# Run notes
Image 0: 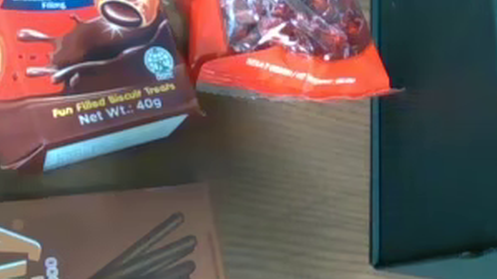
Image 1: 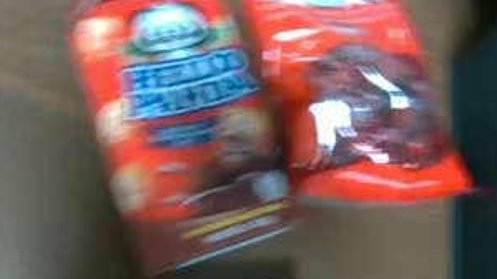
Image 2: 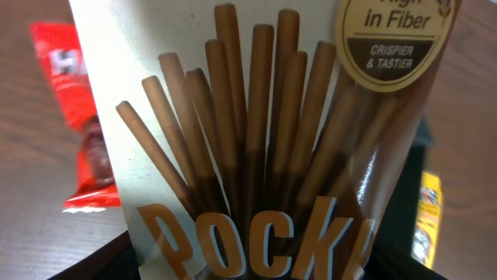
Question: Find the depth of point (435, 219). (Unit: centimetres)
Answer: 32.5

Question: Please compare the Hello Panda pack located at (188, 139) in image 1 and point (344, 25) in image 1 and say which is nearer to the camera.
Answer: Hello Panda pack located at (188, 139) in image 1

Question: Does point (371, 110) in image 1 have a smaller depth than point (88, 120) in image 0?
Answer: nope

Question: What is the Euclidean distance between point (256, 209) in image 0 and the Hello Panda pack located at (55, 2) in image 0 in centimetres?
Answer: 12.1

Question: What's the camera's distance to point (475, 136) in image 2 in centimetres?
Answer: 37.8

